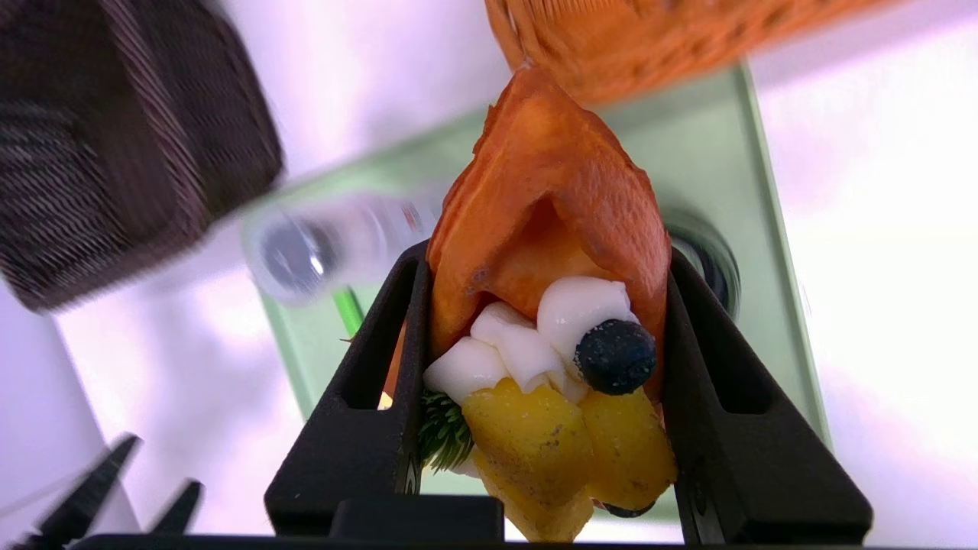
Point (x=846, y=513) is 0.209m above the table.
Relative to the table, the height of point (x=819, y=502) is 0.209m.
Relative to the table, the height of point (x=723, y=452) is 0.206m.
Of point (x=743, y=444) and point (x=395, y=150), point (x=395, y=150) is lower.
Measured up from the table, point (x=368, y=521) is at 0.239m.
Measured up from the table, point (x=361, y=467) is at 0.232m.
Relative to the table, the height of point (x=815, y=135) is 0.000m.
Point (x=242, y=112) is 0.036m above the table.
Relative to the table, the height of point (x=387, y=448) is 0.227m.
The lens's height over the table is 0.281m.
